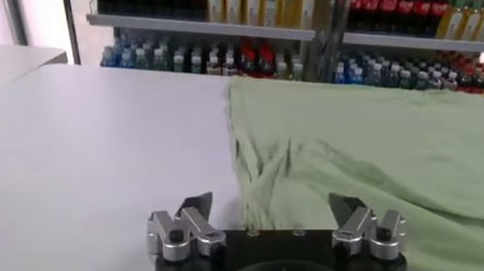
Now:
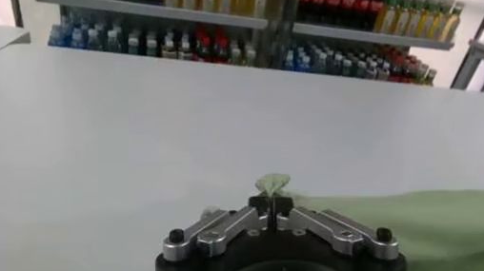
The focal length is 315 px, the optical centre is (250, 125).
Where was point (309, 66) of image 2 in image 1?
[361, 78]
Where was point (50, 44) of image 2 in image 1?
[101, 64]
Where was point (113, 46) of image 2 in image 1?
[160, 64]
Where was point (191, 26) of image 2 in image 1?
[236, 40]
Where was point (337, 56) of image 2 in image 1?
[394, 67]
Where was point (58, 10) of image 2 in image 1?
[112, 33]
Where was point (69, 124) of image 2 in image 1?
[75, 150]
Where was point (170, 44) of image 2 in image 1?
[214, 60]
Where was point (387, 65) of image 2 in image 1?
[453, 74]
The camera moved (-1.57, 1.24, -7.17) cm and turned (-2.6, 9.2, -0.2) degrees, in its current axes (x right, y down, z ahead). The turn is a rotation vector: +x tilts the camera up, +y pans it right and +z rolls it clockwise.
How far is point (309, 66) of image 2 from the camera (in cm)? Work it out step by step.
In image 1: (361, 78)
Lens distortion: small
With the camera's turn undone = (361, 78) rotated by (2.6, -9.2, 0.2) degrees = (308, 66)
Parallax in x = 308 − 309 = -1 px, too small to triangulate
Depth ≈ 148.9 cm
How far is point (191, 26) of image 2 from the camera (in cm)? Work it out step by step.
In image 1: (236, 40)
Lens distortion: small
With the camera's turn undone = (236, 40) rotated by (2.6, -9.2, 0.2) degrees = (184, 22)
Parallax in x = 184 − 191 = -7 px, too small to triangulate
Depth ≈ 149.8 cm
